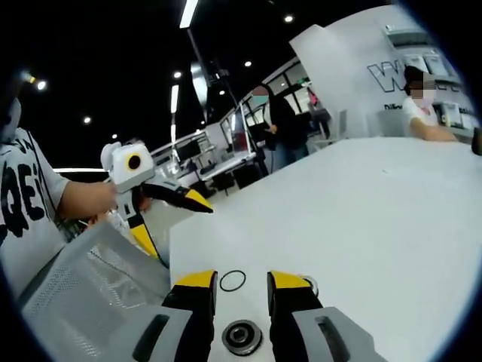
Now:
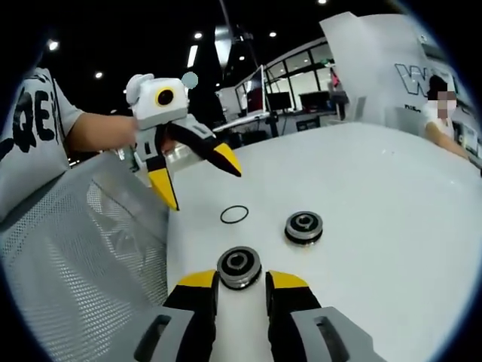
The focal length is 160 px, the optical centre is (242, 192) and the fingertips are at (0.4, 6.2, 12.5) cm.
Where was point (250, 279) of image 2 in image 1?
[253, 348]
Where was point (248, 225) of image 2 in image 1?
[247, 291]
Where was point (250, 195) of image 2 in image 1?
[246, 246]
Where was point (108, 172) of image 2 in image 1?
[103, 240]
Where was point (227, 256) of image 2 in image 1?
[230, 330]
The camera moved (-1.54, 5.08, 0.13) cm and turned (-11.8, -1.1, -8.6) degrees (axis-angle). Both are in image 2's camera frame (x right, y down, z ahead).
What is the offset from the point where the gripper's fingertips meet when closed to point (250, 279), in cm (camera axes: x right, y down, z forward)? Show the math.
In image 1: (253, 348)
Lens distortion: too large to triangulate
Estimated depth ≈ 12.2 cm
Right of the camera ≈ 0.7 cm
Down from the camera ≈ 7.5 cm
From the fingertips = (right, down, depth) - fingertips = (0.7, 7.5, 12.2) - (0.4, 6.2, 12.5) = (0.3, 1.3, -0.3) cm
If I closed now, would that point be between the fingertips? maybe
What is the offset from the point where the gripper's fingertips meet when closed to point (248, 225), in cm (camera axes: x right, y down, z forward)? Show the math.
In image 1: (247, 291)
Lens distortion: too large to triangulate
Estimated depth ≈ 20.7 cm
Right of the camera ≈ 0.9 cm
Down from the camera ≈ 4.4 cm
From the fingertips = (right, down, depth) - fingertips = (0.9, 4.4, 20.7) - (0.4, 6.2, 12.5) = (0.5, -1.8, 8.2) cm
If I closed now, would that point be between the fingertips? no
